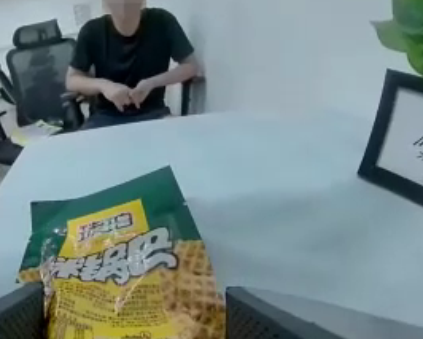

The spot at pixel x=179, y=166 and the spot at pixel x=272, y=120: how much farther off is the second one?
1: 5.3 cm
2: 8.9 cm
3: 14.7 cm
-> 3: 14.7 cm
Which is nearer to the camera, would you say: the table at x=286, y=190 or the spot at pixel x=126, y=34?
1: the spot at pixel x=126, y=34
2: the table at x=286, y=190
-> 2: the table at x=286, y=190
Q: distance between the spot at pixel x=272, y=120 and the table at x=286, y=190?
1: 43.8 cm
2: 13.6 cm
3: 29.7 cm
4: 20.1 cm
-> 4: 20.1 cm
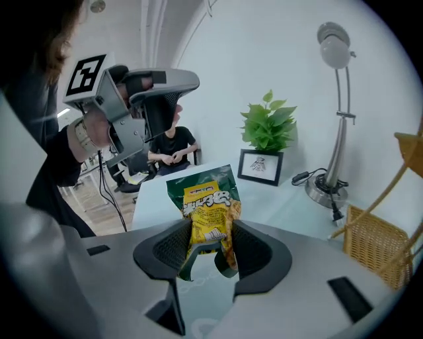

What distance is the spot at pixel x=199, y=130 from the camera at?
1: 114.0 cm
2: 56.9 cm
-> 1: 114.0 cm
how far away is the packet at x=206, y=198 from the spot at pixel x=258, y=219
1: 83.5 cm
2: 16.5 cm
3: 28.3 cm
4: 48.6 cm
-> 2: 16.5 cm
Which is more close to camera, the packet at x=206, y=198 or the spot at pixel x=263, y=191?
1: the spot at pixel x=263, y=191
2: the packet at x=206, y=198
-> 2: the packet at x=206, y=198
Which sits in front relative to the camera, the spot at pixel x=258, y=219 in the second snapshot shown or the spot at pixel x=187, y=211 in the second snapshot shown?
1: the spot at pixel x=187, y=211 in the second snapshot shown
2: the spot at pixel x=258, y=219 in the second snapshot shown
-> 1: the spot at pixel x=187, y=211 in the second snapshot shown
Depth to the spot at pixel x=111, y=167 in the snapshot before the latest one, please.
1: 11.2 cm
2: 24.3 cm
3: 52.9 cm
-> 2: 24.3 cm
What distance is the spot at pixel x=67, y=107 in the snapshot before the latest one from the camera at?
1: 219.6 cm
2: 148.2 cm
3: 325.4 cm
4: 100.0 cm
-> 4: 100.0 cm
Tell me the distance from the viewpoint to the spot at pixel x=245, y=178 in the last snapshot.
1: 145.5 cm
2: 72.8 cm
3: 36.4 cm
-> 3: 36.4 cm
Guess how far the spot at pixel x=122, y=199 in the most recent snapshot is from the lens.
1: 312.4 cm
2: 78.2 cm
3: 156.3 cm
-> 3: 156.3 cm
